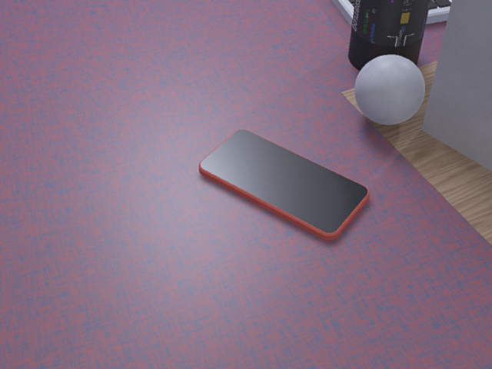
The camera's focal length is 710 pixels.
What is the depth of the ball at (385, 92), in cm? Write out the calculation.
True size ≈ 6.5 cm
Endpoints: (364, 114), (414, 64)
Size in pixels = √((414 − 364)² + (114 − 64)²) = 71 px
Distance = focal length × true size ÷ size in pixels = 710 × 6.5 ÷ 71 = 65.0 cm
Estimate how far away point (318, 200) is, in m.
0.61
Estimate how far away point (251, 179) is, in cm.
63.3
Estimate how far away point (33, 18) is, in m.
0.83
